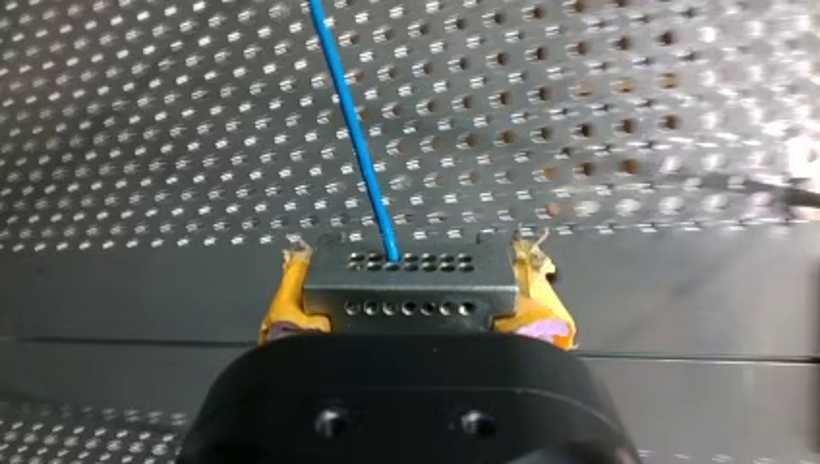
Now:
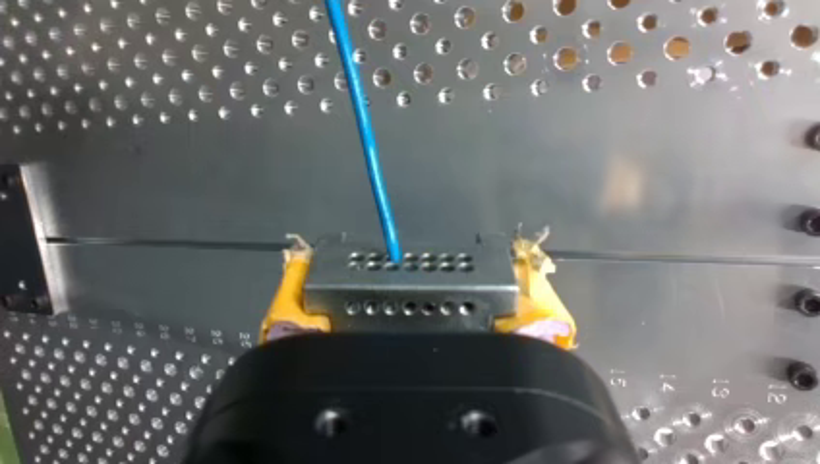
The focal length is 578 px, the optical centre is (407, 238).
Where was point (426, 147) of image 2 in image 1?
[257, 271]
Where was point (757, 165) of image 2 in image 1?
hidden
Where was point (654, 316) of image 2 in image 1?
hidden
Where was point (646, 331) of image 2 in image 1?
hidden
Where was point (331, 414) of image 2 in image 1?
on the gripper
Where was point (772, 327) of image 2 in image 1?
hidden
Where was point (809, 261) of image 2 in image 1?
hidden
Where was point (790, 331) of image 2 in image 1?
hidden
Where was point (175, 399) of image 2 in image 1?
out of view
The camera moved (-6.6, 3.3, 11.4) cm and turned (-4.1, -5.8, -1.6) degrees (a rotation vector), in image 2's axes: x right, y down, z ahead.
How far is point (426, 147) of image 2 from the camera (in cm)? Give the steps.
Same point in image 1: (257, 271)
Lens distortion: small
Without the rotation = (257, 271) rotated by (4.1, 5.8, 1.6) degrees = (318, 226)
Disparity in x = 318 - 426 = -108 px
Pixels from centre = 318 - 407 = -89 px
Depth = (focal length · move right - pixels from centre · move ahead) / disparity = (578 · (-6.6) - (-89) · 11.4) / (-108) = (-3814.8 - (-1014.6)) / (-108) = -2800.2 / (-108) = 25.9 cm
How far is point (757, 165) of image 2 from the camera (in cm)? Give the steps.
Same point in image 1: hidden, so can't triangulate
Depth ≈ 21.3 cm
